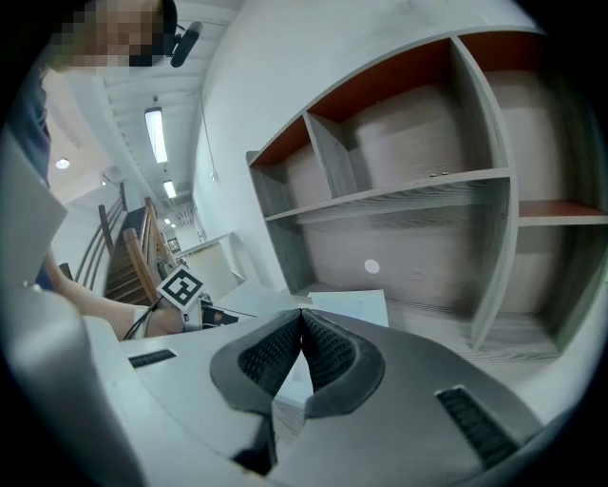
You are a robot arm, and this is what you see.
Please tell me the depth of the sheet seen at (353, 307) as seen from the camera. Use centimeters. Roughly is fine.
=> Close to 39 centimetres.
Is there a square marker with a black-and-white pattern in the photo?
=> Yes, a square black-and-white marker is on the left, near the person's hand.
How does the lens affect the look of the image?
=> It gives a wide fisheye view, with curved lines and dark corners.
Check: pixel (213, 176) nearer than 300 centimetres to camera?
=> yep
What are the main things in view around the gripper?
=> Shelving unit, person, staircase, ceiling lights, black-and-white marker
